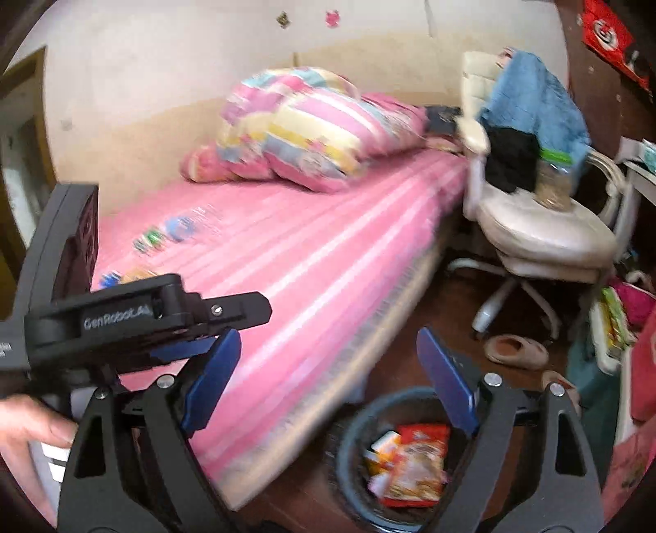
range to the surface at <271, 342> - 0.361 m
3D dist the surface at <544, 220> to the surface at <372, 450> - 0.719 m
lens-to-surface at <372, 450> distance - 0.431 m
